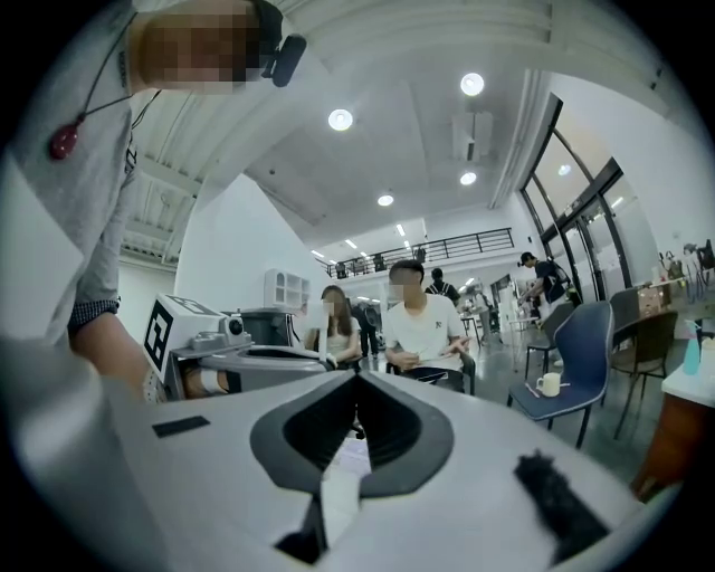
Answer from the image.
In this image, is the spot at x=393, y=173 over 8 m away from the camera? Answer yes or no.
No.
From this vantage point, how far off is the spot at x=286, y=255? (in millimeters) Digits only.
3388
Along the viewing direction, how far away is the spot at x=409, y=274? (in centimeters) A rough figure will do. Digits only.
99
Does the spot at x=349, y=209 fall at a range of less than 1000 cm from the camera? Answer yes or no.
Yes.
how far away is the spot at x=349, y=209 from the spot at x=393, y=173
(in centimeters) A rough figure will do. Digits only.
249
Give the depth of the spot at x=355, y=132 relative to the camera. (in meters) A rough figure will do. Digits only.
3.68
